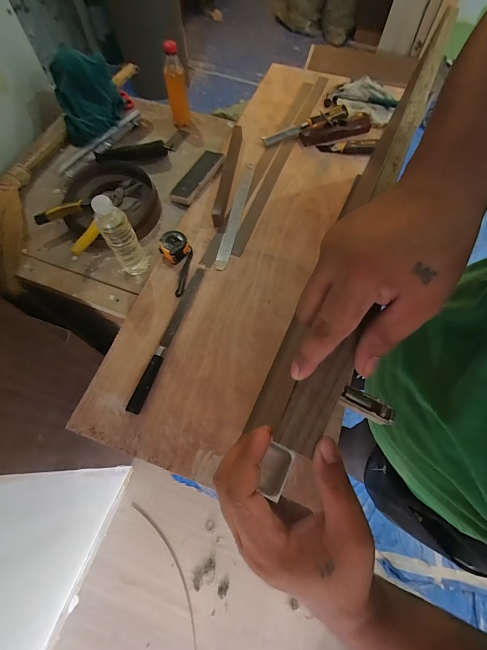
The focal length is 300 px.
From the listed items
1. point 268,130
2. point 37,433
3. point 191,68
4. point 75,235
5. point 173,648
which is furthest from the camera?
point 191,68

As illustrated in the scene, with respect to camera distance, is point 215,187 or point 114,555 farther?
point 114,555

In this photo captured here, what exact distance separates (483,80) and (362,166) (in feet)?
1.991

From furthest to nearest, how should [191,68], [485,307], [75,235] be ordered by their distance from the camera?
[191,68]
[75,235]
[485,307]

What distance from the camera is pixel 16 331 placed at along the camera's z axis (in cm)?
45.2

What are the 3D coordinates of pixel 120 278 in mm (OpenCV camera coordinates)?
(-269, -102, 650)

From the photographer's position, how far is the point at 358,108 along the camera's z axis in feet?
2.720

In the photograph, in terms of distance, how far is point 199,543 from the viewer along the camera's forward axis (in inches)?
42.14

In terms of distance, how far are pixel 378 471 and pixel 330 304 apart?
41.9 centimetres

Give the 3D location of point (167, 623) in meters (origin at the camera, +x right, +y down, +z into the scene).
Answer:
(-0.251, 0.981, 0.976)

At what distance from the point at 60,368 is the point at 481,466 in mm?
656

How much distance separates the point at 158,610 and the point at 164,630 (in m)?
0.059

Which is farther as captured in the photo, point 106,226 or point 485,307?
point 106,226

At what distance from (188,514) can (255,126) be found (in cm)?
132.6

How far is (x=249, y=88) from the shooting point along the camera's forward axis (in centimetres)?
217.6

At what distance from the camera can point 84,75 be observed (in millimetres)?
751

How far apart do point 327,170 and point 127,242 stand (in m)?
0.540

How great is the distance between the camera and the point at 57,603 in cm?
100.6

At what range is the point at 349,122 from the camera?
2.641 feet

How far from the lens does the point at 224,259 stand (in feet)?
2.149

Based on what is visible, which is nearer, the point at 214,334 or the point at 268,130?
the point at 214,334

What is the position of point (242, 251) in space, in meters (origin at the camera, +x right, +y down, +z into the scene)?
(-0.002, -0.167, 0.678)

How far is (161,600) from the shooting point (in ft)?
3.286
